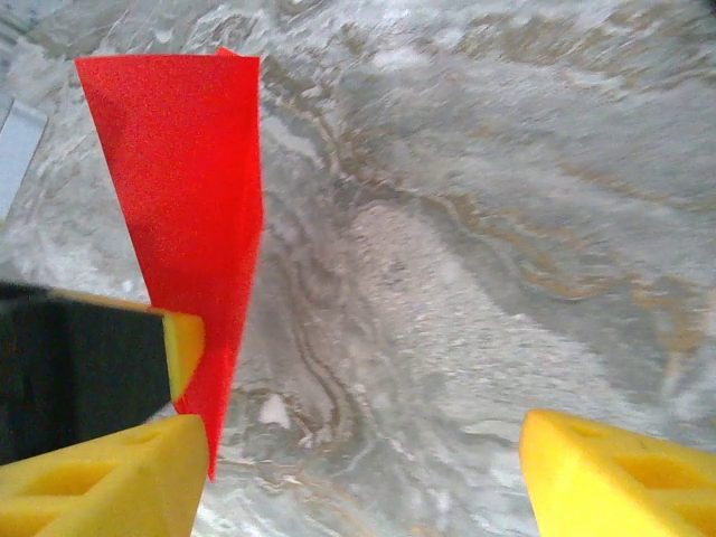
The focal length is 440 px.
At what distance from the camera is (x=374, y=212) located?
0.806ft

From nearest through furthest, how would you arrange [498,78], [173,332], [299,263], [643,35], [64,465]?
1. [64,465]
2. [173,332]
3. [643,35]
4. [498,78]
5. [299,263]

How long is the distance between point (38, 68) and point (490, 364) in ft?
2.077

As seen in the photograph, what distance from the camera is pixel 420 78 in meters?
0.250

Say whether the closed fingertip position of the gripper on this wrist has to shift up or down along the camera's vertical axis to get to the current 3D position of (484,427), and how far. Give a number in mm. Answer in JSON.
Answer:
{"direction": "down", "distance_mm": 35}

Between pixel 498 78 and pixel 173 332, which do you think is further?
pixel 498 78

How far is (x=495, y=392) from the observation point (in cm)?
19.4

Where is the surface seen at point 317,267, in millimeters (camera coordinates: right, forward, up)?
(-25, 257, 1)

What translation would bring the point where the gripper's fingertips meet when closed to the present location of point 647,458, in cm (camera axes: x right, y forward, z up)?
(4.6, -2.3, 0.5)

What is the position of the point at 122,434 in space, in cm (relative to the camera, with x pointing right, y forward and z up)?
(-4.4, 8.0, -3.1)

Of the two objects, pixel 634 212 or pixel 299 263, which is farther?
pixel 299 263

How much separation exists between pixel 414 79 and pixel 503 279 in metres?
0.129

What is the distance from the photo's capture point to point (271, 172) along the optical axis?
29.3cm

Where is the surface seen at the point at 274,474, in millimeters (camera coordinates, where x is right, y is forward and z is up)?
(-47, 240, -114)

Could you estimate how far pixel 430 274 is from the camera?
22.1cm

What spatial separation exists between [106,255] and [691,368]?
0.400 metres

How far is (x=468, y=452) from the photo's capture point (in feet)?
0.636

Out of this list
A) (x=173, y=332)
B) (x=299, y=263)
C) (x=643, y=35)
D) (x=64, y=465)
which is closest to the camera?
(x=64, y=465)

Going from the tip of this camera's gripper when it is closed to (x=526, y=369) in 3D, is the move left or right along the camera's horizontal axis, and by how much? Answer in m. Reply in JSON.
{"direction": "right", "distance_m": 0.072}

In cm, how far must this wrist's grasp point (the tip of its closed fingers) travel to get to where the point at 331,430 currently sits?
14.6

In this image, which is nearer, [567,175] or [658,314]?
[658,314]

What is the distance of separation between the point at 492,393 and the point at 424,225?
3.51 inches

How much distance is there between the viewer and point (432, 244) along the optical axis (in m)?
0.224

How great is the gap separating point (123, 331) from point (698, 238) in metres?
0.219

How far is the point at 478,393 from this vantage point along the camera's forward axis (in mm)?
197

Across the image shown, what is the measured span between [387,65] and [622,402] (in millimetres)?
217

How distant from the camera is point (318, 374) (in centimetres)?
24.1
